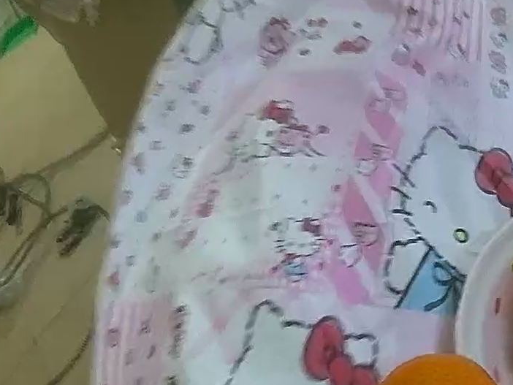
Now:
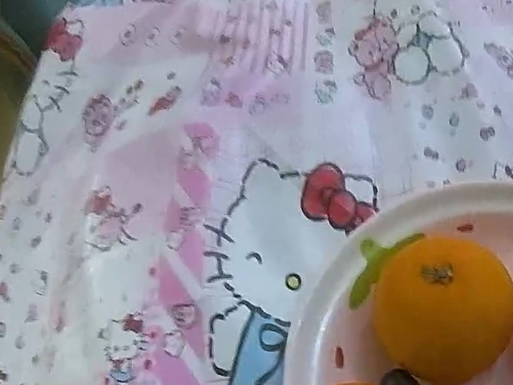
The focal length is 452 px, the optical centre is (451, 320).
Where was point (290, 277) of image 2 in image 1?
[458, 231]
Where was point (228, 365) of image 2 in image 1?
[401, 286]
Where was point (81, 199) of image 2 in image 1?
[250, 104]
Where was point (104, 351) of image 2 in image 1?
[276, 242]
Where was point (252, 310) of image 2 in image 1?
[428, 247]
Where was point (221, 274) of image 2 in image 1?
[402, 209]
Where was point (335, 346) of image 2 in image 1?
[496, 296]
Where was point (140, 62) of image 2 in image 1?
[324, 1]
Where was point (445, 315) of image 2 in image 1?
out of view
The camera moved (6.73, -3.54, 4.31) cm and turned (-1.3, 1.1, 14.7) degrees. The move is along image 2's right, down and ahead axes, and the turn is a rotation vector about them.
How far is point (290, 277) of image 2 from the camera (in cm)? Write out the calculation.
Match in image 1: (458, 231)
Lens distortion: too large to triangulate
Depth by eye ≈ 21.8 cm
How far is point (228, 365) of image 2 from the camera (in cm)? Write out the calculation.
Match in image 1: (401, 286)
Lens distortion: too large to triangulate
Depth by eye ≈ 18.7 cm
